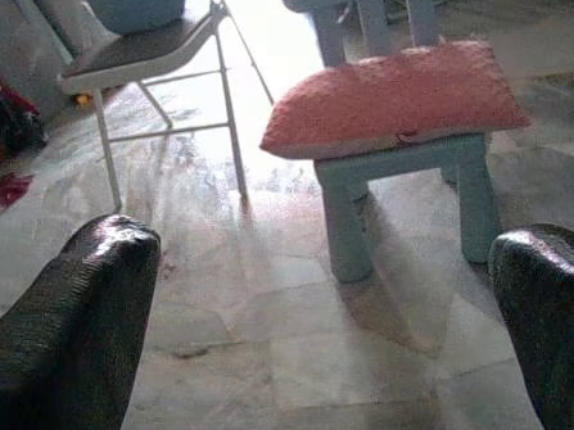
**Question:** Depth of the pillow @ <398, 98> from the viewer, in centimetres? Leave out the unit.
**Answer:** 85.9

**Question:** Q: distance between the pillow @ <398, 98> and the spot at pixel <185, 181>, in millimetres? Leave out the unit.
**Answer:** 805

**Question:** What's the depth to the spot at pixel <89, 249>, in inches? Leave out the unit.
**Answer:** 3.3

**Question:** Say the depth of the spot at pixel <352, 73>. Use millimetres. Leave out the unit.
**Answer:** 940

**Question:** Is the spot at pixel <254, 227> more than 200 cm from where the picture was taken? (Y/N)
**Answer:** N

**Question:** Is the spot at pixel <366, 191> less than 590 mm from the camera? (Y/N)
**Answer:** N

